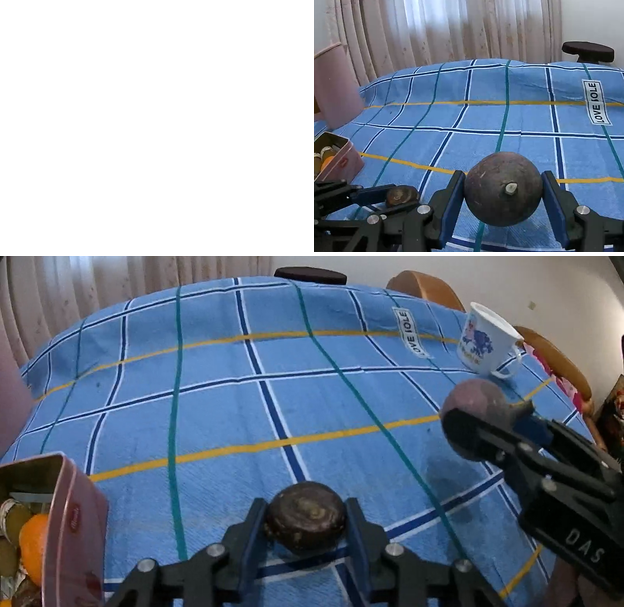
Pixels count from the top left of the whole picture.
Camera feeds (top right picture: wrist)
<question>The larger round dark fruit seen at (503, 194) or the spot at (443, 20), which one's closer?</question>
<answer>the larger round dark fruit seen at (503, 194)</answer>
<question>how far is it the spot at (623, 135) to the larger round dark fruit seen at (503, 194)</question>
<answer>roughly 8.8 in</answer>
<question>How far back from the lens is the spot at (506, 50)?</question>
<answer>roughly 59.8 in</answer>
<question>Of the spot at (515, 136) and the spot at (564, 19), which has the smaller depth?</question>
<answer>the spot at (515, 136)</answer>
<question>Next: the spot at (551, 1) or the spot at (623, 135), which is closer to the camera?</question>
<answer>the spot at (623, 135)</answer>
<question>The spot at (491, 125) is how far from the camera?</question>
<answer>roughly 10.6 in</answer>
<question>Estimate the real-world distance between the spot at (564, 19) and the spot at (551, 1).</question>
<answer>roughly 13.2 in</answer>
